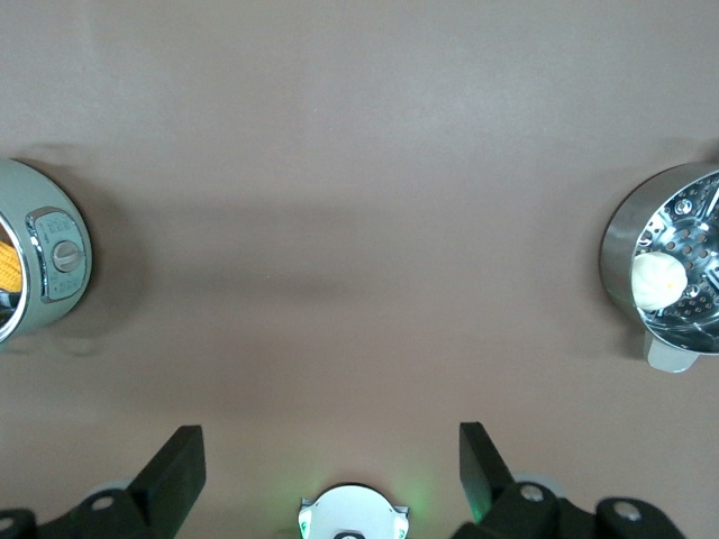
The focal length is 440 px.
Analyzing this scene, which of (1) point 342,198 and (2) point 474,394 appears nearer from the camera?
(1) point 342,198

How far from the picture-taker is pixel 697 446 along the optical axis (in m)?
0.670

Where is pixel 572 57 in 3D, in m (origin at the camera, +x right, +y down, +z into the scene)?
(0.260, -0.264, 0.533)

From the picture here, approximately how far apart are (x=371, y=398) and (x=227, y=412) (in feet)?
0.775

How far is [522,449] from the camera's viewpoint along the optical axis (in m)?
0.691

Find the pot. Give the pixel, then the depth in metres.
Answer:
(39,264), 0.522 metres

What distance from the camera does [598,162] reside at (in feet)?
1.852

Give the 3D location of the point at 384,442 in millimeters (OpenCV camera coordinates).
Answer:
(36, 278, 703)

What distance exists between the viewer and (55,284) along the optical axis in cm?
54.7

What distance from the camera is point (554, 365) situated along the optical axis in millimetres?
647

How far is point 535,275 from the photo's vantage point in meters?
0.611

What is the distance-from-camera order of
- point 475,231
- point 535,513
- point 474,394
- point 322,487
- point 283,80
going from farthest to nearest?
1. point 322,487
2. point 474,394
3. point 475,231
4. point 283,80
5. point 535,513

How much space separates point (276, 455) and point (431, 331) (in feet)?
1.104

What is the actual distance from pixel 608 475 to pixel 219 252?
705 mm

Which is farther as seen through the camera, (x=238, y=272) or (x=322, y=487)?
(x=322, y=487)

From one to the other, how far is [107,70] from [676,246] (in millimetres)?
800

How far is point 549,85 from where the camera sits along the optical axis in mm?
543

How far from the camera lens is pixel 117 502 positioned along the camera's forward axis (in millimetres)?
103
